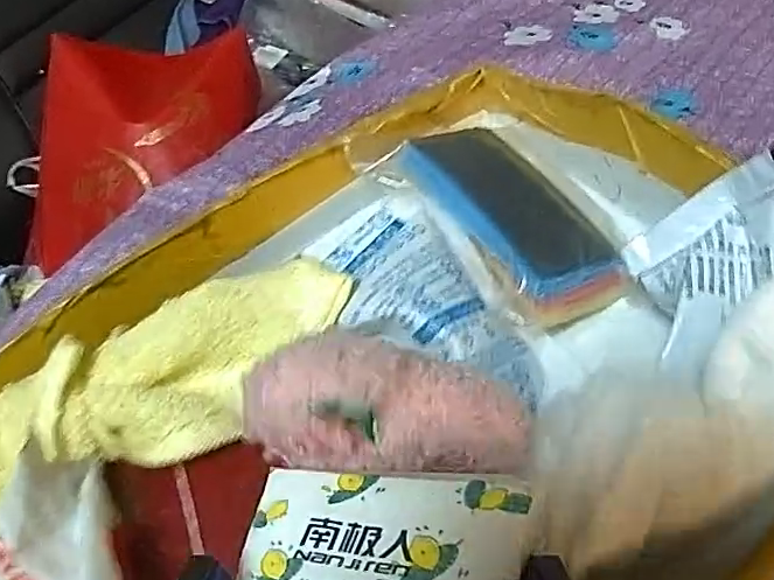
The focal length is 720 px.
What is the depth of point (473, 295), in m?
0.192
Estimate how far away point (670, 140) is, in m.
0.184
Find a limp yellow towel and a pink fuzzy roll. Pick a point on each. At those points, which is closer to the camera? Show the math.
Limp yellow towel: pixel (158, 393), depth ≈ 18.6 cm
Pink fuzzy roll: pixel (339, 399), depth ≈ 14.3 cm
Depths: 14.3 < 18.6
Closer to the camera: pink fuzzy roll
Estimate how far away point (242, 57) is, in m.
0.718
